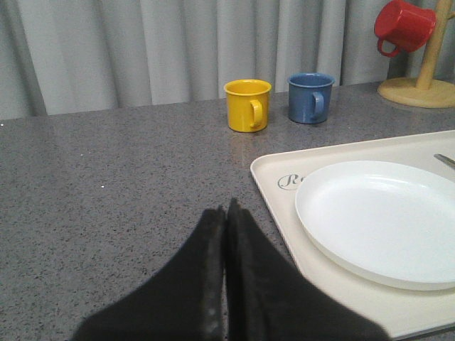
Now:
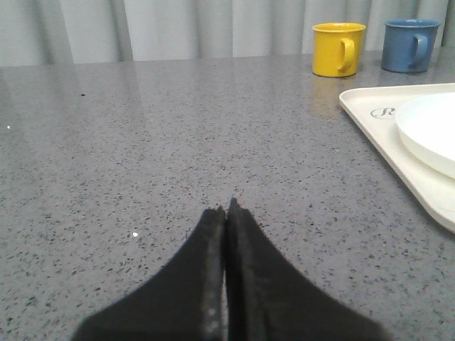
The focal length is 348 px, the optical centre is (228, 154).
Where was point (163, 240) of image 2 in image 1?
out of view
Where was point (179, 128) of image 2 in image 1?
[100, 217]
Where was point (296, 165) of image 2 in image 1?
hidden
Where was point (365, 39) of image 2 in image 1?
[275, 82]
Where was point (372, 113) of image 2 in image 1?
[279, 182]
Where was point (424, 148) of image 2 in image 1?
[315, 239]
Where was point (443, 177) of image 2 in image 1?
[332, 263]
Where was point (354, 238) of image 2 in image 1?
out of view
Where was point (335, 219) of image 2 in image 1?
hidden
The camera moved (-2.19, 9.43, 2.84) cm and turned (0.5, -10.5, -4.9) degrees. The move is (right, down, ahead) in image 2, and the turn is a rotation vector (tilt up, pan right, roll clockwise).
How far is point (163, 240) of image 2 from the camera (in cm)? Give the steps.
Match in image 1: out of view, so can't triangulate
Depth by eye ≈ 22.1 cm
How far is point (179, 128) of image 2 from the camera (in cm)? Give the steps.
Match in image 1: (100, 217)
Lens distortion: small
With the camera's turn undone = (100, 217) rotated by (-0.5, 10.5, 4.9) degrees = (164, 209)
Shift in y = 209 - 128 = 81 px
Pixels from centre = 209 - 154 = 55 px
Depth = (focal length * move down - pixels from centre * move ahead) / shift = (348 * 9.43 - 55 * 2.84) / 81 = (3281.64 - 156.2) / 81 = 3125.44 / 81 = 38.6 cm
